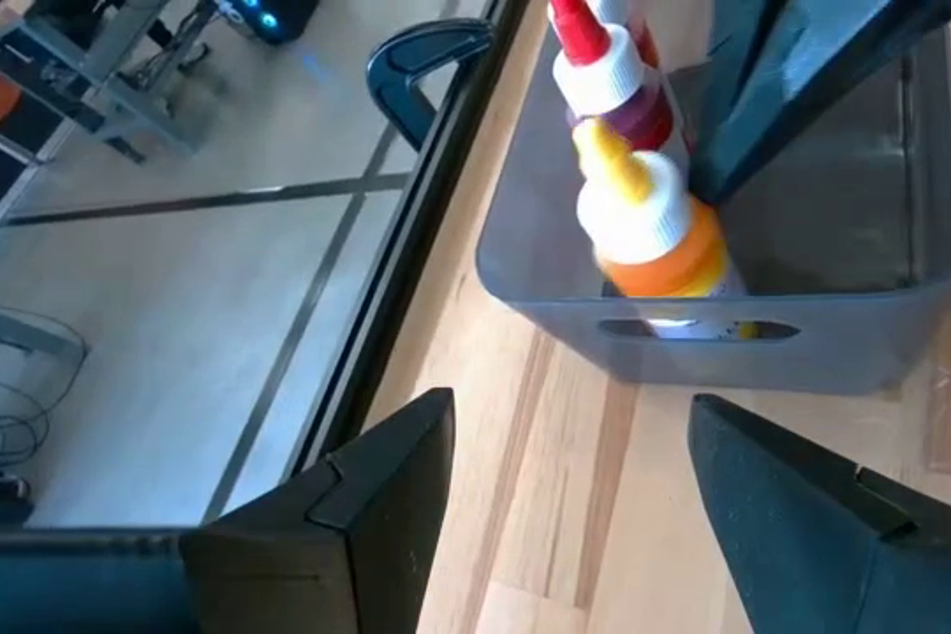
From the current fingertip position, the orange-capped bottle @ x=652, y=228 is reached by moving 0.02 metres right, 0.03 metres up and 0.05 metres forward.
